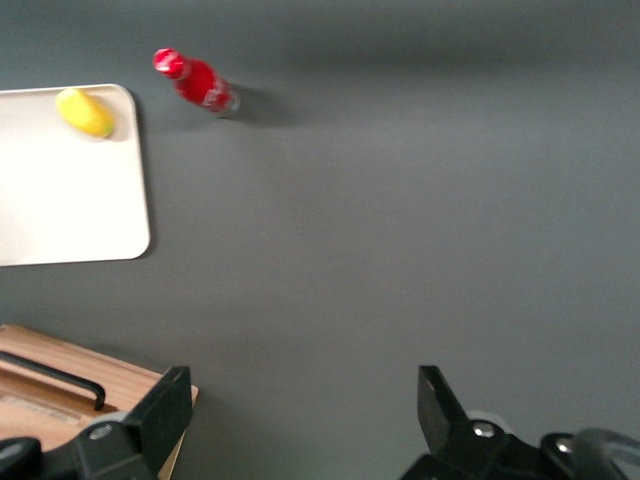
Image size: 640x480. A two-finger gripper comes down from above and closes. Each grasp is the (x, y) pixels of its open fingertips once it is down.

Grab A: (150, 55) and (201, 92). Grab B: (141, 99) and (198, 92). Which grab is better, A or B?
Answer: A

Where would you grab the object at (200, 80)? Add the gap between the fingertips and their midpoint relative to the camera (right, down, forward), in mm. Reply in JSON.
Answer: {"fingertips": [[172, 103], [200, 45]], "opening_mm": 72, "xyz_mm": [-157, -188, 434]}

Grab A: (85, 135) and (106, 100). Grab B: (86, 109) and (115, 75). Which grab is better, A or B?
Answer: A

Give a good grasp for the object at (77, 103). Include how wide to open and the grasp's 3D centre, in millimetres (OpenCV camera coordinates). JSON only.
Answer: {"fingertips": [[74, 135], [111, 96]], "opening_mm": 84, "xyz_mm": [-348, -187, 573]}

